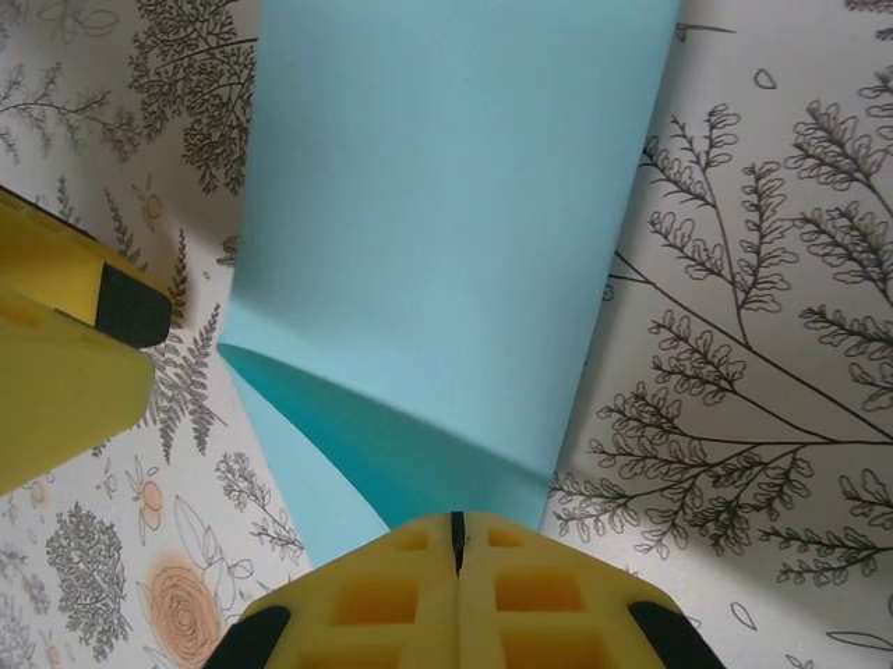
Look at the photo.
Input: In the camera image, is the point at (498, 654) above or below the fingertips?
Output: In the camera image, the point at (498, 654) is below the fingertips.
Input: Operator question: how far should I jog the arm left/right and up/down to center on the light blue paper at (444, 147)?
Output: 0.002 m to the left and 0.058 m up, then it's aligned.
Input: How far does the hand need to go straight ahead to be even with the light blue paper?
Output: 0.060 m along the approach axis.
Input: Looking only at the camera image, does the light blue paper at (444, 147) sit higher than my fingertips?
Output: Yes.
